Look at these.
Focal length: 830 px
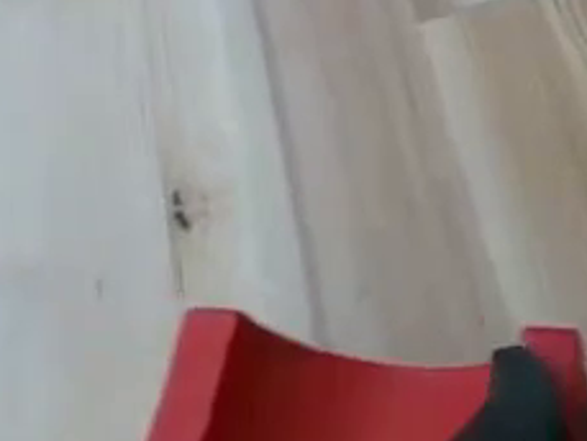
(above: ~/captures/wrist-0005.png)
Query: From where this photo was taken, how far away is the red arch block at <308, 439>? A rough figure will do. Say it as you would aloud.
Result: Eleven centimetres
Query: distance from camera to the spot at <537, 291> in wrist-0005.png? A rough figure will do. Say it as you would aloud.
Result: Thirteen centimetres
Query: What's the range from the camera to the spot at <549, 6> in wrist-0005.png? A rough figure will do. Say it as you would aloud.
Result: Fifteen centimetres
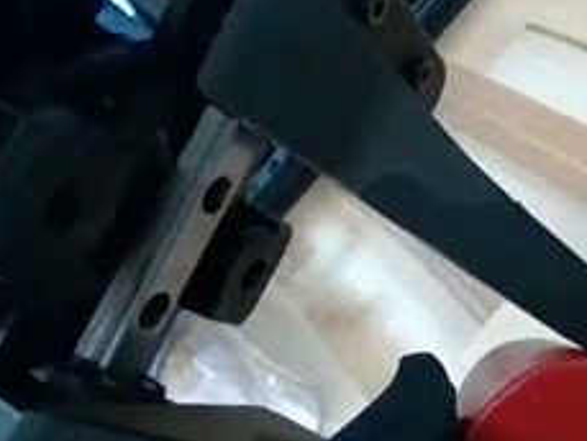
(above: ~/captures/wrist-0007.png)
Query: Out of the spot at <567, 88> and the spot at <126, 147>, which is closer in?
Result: The spot at <126, 147>
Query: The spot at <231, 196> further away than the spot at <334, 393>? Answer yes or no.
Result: No
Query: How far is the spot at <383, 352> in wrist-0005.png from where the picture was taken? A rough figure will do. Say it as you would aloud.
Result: Thirteen centimetres
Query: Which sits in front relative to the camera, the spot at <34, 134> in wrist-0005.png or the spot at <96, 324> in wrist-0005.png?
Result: The spot at <96, 324> in wrist-0005.png
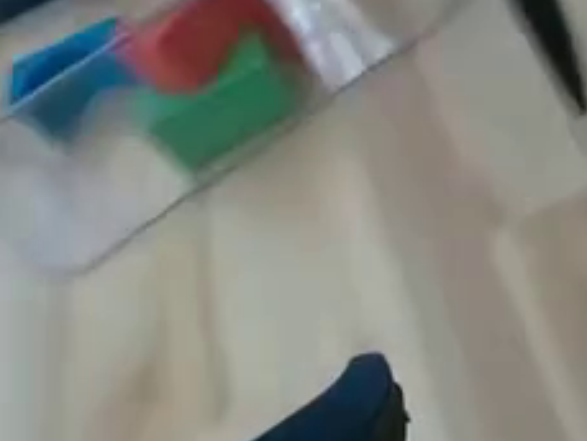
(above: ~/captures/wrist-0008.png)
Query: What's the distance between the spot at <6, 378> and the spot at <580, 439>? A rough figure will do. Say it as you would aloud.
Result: Twenty-four centimetres
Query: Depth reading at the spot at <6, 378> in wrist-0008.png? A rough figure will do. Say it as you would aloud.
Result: Thirty-eight centimetres
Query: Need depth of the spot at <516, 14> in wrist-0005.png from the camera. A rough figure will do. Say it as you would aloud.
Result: Fifteen centimetres
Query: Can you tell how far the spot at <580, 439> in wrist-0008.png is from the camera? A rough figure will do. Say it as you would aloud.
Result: Twenty-four centimetres
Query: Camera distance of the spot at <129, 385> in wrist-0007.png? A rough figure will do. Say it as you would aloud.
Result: Fourteen centimetres
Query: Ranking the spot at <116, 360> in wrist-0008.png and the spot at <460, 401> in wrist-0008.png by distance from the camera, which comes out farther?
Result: The spot at <116, 360> in wrist-0008.png
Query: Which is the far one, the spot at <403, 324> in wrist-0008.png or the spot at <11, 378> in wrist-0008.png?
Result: The spot at <11, 378> in wrist-0008.png
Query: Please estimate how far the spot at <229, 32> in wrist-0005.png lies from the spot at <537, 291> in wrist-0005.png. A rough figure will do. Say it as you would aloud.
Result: Eight centimetres
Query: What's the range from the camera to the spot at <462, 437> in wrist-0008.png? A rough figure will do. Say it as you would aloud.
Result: Twenty-six centimetres
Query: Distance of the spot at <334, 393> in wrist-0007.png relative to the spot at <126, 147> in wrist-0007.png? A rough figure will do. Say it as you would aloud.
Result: Thirty-three centimetres
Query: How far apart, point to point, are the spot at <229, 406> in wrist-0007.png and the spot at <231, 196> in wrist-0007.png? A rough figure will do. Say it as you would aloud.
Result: Three centimetres
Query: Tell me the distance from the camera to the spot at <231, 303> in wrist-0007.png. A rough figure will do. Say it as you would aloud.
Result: Sixteen centimetres
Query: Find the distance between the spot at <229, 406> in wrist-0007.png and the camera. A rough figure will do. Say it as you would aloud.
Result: Fourteen centimetres
